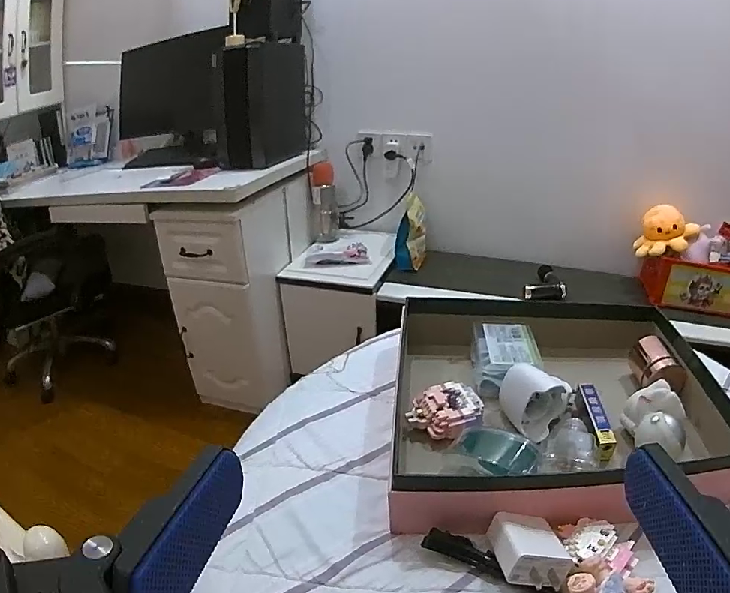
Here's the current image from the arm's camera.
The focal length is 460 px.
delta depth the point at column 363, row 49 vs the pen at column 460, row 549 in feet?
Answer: about 3.6 feet
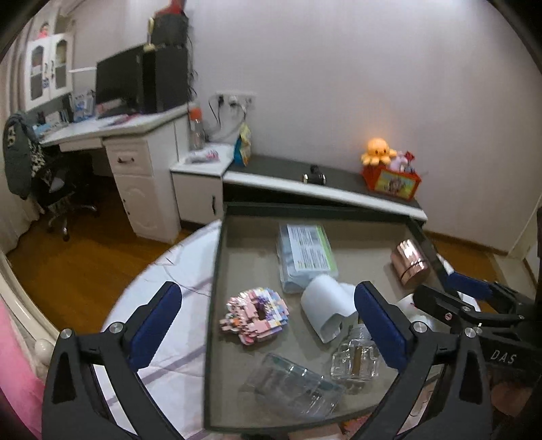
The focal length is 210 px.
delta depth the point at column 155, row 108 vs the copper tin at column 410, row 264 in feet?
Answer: about 2.0 feet
